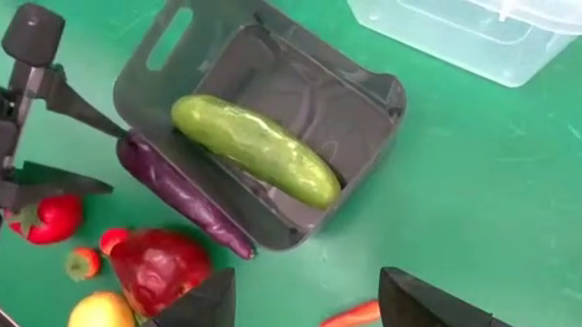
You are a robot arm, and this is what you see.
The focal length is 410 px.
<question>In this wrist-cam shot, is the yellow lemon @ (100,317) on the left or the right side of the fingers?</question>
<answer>Left</answer>
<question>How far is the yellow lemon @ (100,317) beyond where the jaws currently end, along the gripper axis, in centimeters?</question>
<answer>21.1 centimeters</answer>
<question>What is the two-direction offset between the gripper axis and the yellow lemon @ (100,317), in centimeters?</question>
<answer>17.1 centimeters left / 15.0 centimeters down</answer>
